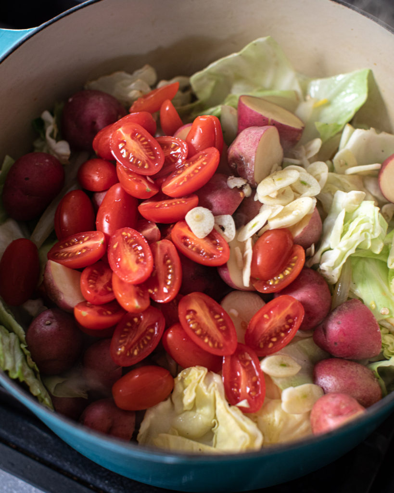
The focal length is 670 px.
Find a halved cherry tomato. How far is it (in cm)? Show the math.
Position in the image: (244, 379)
Endpoints: (238, 343), (250, 412)
Size in pixels = sqrt((250 - 238)^2 + (412 - 343)^2) = 70 px
Physical size ≈ 3.5 cm
Depth = focal length * physical size / size in pixels = 670 * 3.5 / 70 = 33.5 cm
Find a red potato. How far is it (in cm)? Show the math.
Position in the image: (349, 332)
Endpoints: (314, 329), (380, 334)
Size in pixels = sqrt((380 - 314)^2 + (334 - 329)^2) = 66 px
Physical size ≈ 3.5 cm
Depth = focal length * physical size / size in pixels = 670 * 3.5 / 66 = 35.5 cm
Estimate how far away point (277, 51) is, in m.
0.434
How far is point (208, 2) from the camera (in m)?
0.418
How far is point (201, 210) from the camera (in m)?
0.360
